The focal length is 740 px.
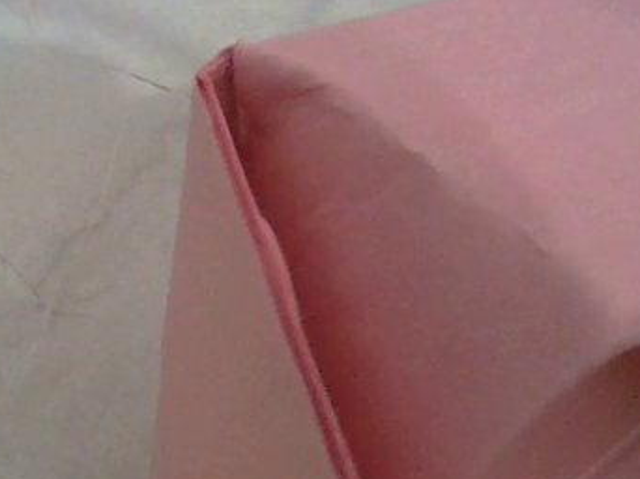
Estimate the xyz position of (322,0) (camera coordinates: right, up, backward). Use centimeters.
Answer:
(0.0, 7.1, -22.6)

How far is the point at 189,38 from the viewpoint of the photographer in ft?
0.649

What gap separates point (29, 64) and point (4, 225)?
0.150 feet

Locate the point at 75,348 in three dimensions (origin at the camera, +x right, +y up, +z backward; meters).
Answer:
(-0.049, -0.022, -0.142)

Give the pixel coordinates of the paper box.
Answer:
[493,221]

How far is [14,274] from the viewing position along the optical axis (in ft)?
0.474

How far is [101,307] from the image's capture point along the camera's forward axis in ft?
0.487

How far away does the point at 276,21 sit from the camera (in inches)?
8.43

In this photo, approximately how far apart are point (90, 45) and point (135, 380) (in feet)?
0.293

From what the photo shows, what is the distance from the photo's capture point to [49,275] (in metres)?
0.148

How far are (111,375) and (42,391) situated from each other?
14 mm

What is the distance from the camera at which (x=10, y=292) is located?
0.142 m

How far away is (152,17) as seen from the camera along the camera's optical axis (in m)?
0.196

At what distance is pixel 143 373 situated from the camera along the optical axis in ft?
0.474

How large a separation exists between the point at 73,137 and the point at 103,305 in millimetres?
44
